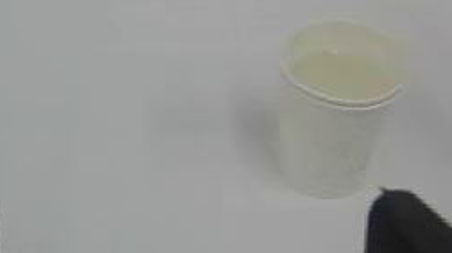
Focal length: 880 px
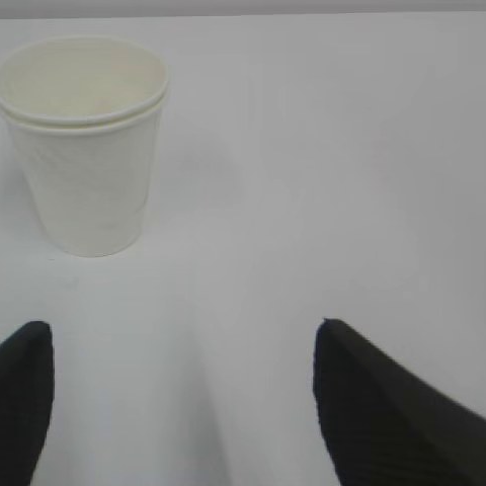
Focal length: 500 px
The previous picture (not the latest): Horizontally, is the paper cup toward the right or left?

right

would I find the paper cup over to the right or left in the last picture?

left

